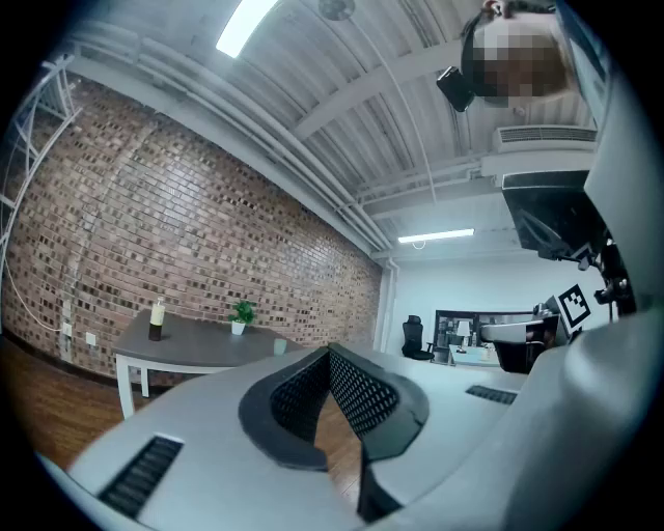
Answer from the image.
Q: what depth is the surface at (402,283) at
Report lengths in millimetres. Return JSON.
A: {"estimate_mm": 3577}
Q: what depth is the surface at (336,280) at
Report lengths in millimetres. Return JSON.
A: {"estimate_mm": 2710}
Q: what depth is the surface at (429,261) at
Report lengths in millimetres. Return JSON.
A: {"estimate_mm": 3415}
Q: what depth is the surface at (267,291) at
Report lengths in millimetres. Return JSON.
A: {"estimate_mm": 1646}
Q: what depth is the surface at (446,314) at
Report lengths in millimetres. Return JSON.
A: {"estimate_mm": 2861}
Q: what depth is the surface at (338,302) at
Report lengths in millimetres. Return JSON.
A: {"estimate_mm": 2785}
